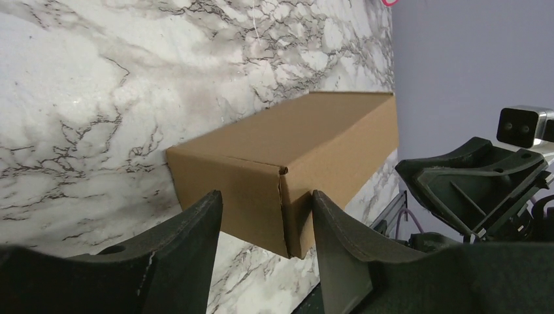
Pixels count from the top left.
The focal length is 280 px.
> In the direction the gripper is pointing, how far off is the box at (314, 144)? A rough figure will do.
That'd be 3cm.
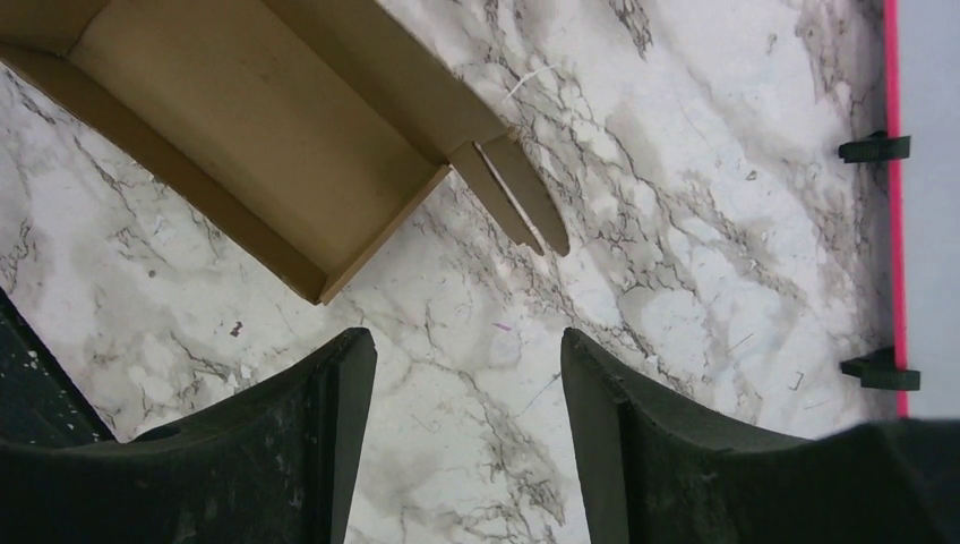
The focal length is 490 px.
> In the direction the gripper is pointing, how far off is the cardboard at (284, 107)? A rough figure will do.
That'd be 16cm.
